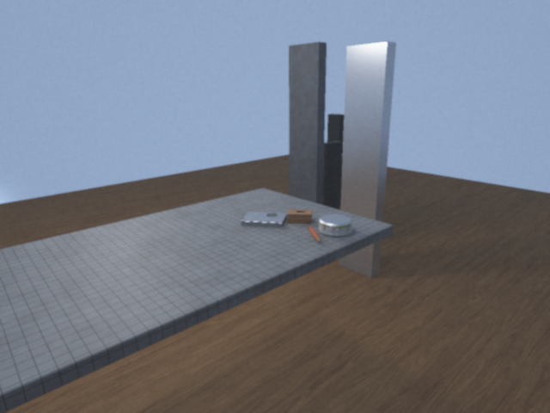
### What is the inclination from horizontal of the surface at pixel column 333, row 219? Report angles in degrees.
1

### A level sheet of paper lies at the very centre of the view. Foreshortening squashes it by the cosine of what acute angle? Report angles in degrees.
72

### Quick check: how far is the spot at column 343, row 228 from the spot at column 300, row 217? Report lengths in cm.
14.4

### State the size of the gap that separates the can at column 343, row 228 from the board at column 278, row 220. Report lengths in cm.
10.0

